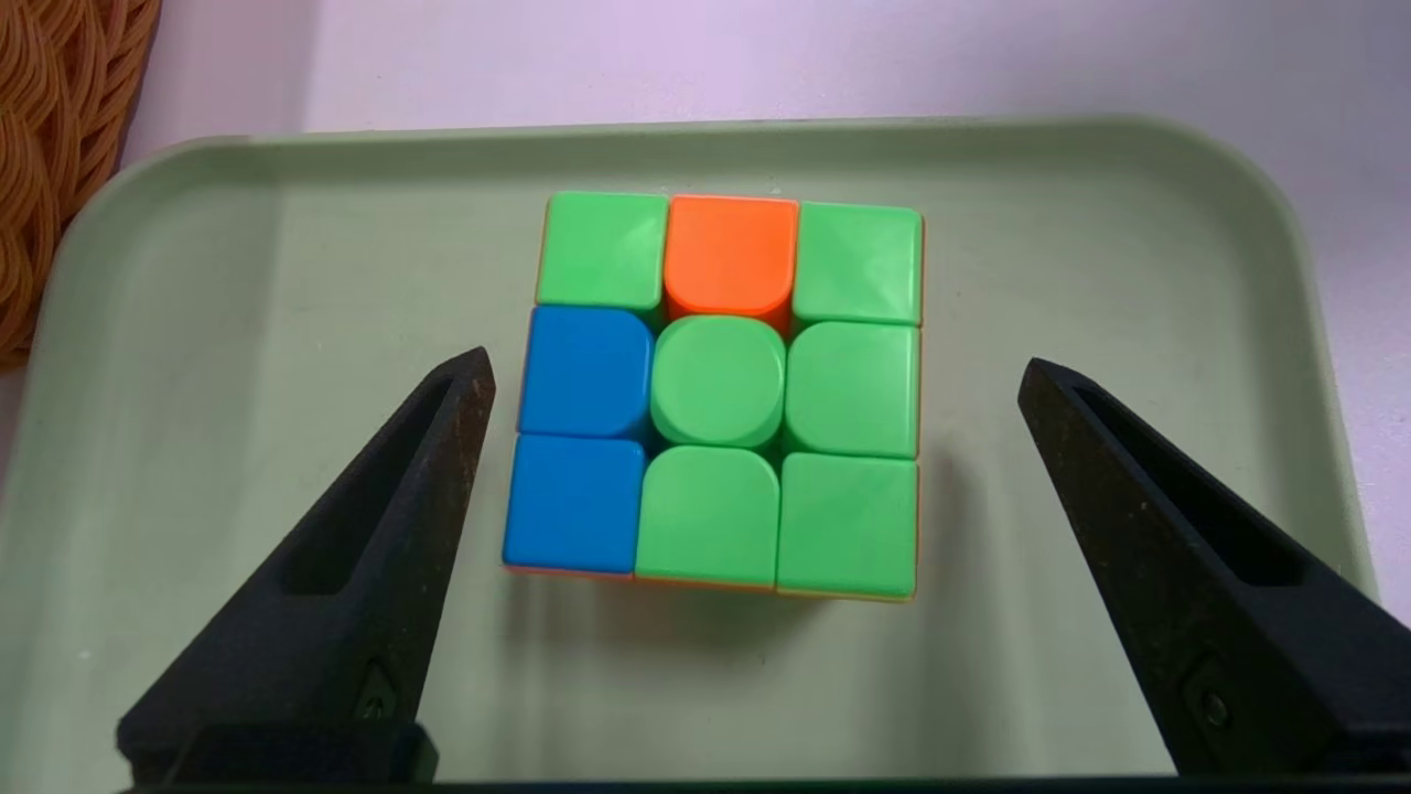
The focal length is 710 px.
1. width of the colour-tiled puzzle cube? A rough figure will do. Use a full sentence.
Side to side, the width of the colour-tiled puzzle cube is about 5 cm.
2. If you measured from the camera, would the wicker basket or the colour-tiled puzzle cube be closer? Use a full sentence.
Looking at the wicker basket and the colour-tiled puzzle cube, the camera sits closer to the colour-tiled puzzle cube.
3. Distance of the green tray from the lens? A rough figure will do. Use a full sentence.
The green tray appears at a camera distance of 17 cm.
